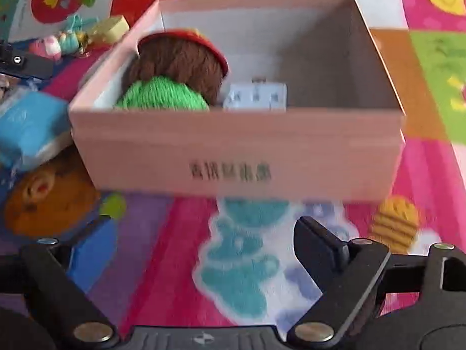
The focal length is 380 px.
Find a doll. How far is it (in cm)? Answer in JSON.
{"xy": [177, 71], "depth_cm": 27.2}
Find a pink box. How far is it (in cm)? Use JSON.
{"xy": [336, 141], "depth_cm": 19.2}
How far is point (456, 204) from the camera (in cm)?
20.4
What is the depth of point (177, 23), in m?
0.370
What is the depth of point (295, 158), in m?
0.202
